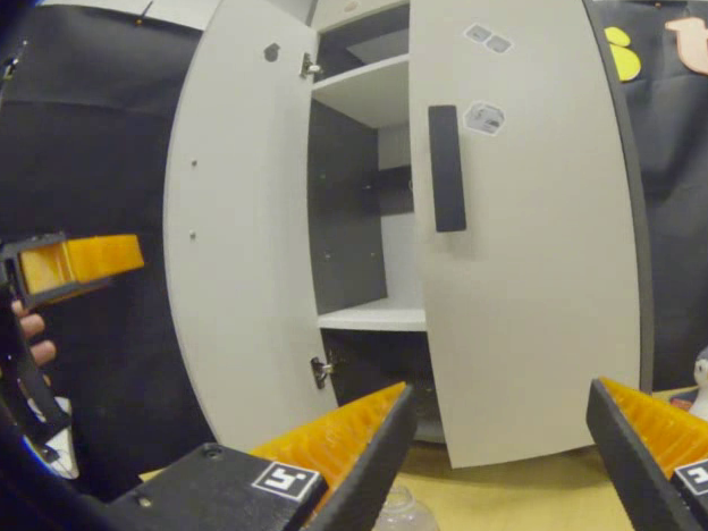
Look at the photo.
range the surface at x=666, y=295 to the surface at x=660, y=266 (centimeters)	9
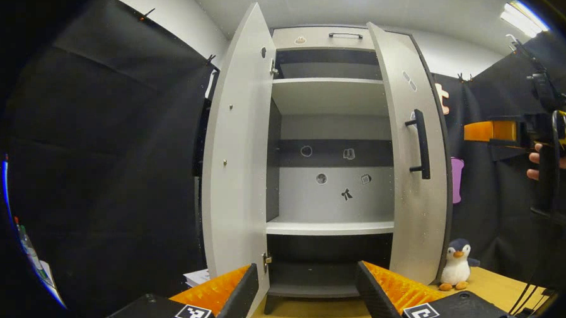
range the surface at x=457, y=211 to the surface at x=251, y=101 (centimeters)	112
